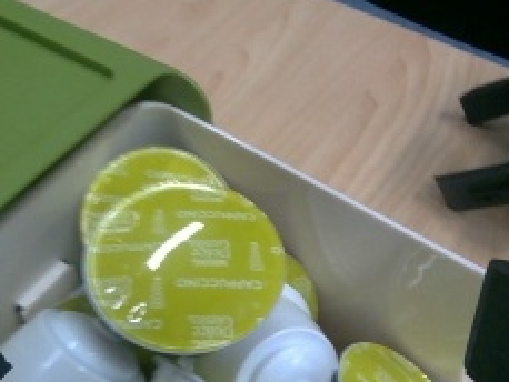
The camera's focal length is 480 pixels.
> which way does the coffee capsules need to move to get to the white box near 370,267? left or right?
right
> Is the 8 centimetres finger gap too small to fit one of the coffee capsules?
no
